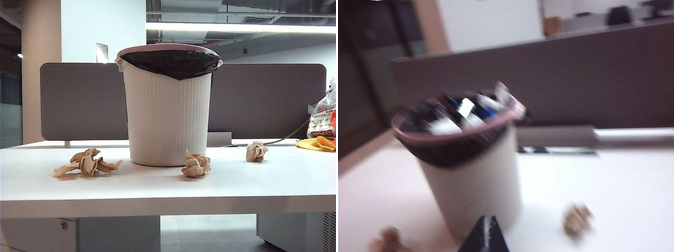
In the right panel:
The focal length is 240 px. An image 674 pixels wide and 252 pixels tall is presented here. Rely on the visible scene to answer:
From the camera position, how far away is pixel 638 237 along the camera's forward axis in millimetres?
457

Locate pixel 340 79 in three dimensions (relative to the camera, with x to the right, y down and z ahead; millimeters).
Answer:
(-2122, -569, 3009)

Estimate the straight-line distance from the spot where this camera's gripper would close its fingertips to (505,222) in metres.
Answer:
0.45

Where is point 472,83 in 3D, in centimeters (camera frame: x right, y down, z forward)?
(-14.0, -15.8, 90.5)

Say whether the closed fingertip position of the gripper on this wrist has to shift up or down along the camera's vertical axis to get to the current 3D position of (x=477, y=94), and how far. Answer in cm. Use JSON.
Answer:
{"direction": "up", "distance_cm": 10.8}

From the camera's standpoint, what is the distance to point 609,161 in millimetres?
699

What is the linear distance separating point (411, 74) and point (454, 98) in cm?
49.7

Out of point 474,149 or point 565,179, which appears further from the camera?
point 565,179

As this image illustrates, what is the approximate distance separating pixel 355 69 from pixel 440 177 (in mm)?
3457

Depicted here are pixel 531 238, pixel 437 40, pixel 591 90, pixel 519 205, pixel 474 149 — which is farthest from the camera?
pixel 437 40

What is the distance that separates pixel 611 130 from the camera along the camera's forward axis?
0.86 m

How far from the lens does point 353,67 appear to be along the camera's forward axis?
10.394 feet

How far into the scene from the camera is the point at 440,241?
52.5 cm

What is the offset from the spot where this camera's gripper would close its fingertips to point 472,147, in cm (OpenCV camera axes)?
(-5.2, -0.1, 29.7)

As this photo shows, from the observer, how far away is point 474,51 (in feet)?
2.79

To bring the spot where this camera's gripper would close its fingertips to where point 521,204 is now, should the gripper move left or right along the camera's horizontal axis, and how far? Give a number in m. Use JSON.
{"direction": "right", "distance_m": 0.038}

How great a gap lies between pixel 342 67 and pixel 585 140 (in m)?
3.35

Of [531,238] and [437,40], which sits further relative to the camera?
[437,40]

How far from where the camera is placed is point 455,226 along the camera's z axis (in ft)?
1.66

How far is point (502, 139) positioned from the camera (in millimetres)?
424

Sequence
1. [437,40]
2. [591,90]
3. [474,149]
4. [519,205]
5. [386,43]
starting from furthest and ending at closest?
1. [386,43]
2. [437,40]
3. [591,90]
4. [519,205]
5. [474,149]

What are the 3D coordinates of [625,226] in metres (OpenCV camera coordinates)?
(0.235, 0.205, 0.484)

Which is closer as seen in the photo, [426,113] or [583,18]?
[426,113]

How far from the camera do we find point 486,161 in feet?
1.39

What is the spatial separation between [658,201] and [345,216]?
2.610 feet

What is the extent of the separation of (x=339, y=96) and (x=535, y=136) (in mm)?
3096

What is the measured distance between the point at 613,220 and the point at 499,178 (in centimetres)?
25.9
